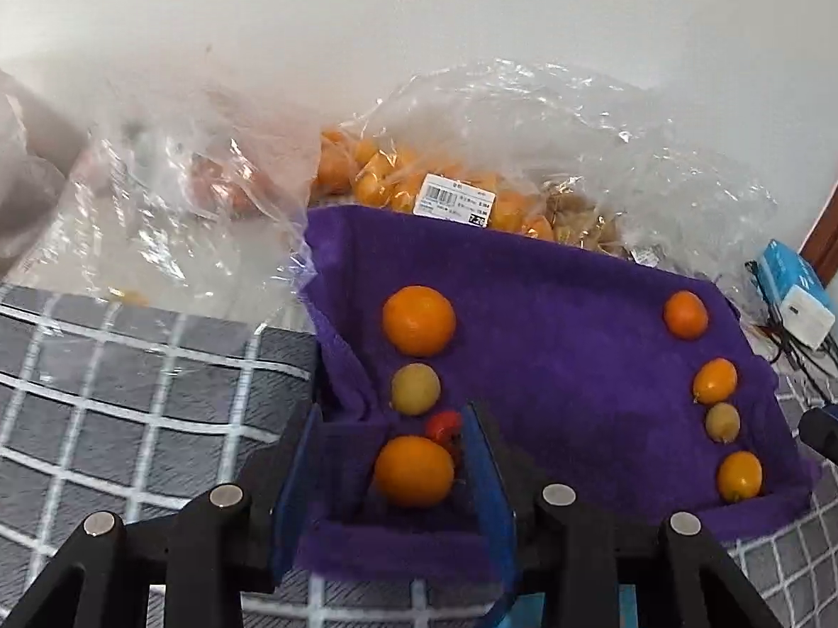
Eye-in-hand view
Which is farther away in this picture, the purple towel or the orange at [420, 320]?
The farther one is the purple towel.

how wide the orange at [420, 320] is?
It measures about 4 centimeters.

how far apart the purple towel at [561, 342] and the orange at [420, 320]
Approximately 11 centimeters.

